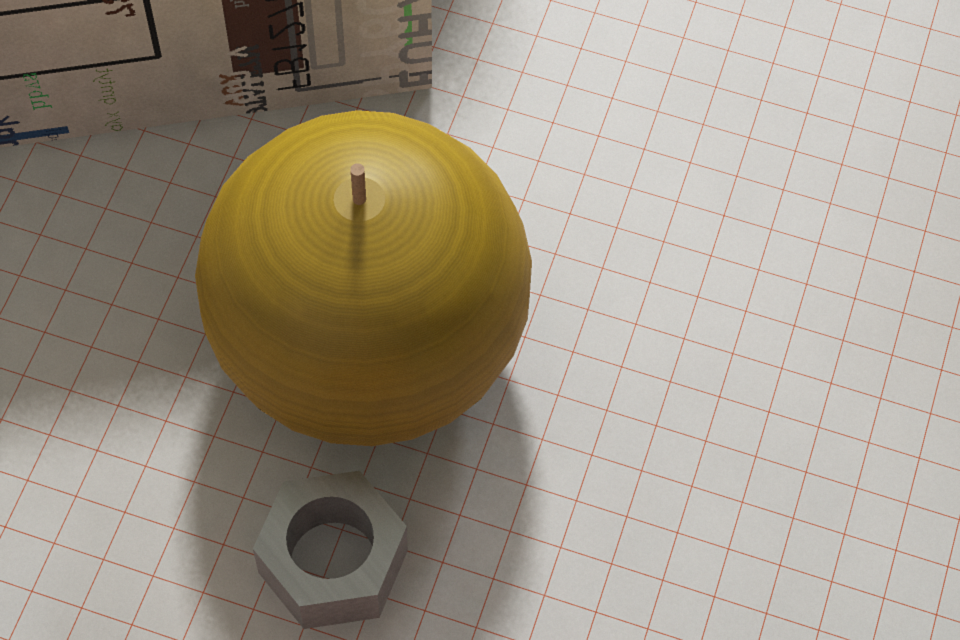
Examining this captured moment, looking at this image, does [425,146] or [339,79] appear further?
[339,79]

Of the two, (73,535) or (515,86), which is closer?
(73,535)

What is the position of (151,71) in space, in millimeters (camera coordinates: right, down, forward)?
(-69, -52, 417)

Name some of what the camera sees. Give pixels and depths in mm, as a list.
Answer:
- nut [316,510]: 386 mm

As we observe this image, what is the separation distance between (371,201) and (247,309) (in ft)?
0.099

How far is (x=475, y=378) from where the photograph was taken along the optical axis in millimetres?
370

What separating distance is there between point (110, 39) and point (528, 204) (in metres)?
0.095

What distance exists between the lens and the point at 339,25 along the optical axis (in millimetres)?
414

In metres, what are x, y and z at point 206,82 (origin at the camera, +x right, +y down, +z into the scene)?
(-0.059, -0.051, 0.424)

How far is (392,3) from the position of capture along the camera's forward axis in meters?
0.411

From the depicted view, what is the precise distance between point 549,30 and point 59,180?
0.115 meters

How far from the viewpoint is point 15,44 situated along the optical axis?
400 millimetres

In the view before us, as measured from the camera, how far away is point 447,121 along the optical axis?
43.8 centimetres

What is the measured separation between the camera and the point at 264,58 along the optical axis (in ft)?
1.377

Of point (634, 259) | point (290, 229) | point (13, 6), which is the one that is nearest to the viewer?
point (290, 229)

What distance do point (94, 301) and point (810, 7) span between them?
0.575 feet

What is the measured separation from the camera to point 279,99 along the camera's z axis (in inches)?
17.09

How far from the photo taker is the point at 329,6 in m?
0.408
